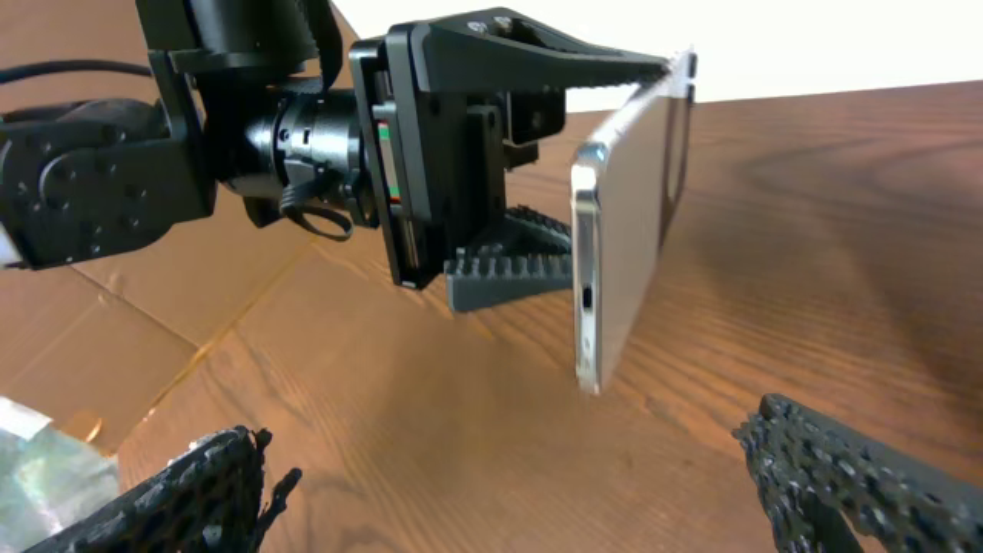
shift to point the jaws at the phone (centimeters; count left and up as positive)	[-3.5, 4.5]
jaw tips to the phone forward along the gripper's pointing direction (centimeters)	5.2
